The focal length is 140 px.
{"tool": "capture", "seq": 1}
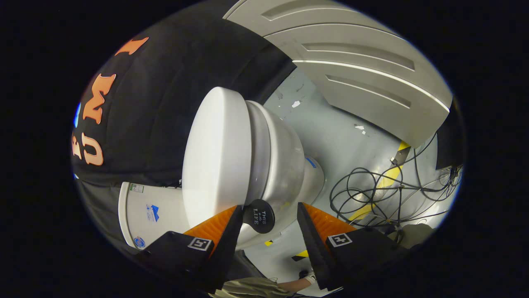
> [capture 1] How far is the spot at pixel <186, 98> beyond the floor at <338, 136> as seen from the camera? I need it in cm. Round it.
13 centimetres.
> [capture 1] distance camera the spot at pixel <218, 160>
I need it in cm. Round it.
13 centimetres.
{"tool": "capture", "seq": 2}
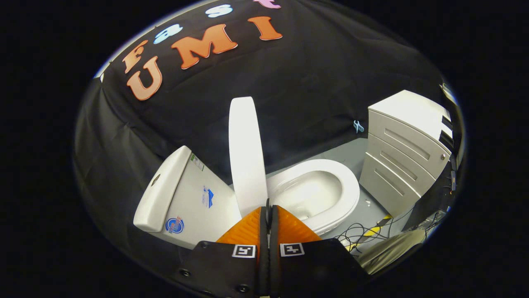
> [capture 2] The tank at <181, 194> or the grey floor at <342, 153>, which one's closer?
The tank.
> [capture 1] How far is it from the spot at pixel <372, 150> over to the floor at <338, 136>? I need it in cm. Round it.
16 centimetres.
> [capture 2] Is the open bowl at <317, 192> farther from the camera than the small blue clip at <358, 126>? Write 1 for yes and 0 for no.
0
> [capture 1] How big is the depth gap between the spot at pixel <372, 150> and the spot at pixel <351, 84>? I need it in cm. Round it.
14 centimetres.
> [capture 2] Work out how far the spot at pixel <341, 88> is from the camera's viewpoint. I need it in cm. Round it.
85 centimetres.
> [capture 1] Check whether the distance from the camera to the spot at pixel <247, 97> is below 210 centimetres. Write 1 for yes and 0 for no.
1
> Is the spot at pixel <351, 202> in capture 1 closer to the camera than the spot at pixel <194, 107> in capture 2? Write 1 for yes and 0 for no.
1
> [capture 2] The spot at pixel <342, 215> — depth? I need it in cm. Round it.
33 centimetres.
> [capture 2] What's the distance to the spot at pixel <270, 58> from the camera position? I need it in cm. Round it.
64 centimetres.
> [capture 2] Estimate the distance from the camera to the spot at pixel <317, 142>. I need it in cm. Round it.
113 centimetres.
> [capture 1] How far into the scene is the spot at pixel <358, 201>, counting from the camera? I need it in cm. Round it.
36 centimetres.
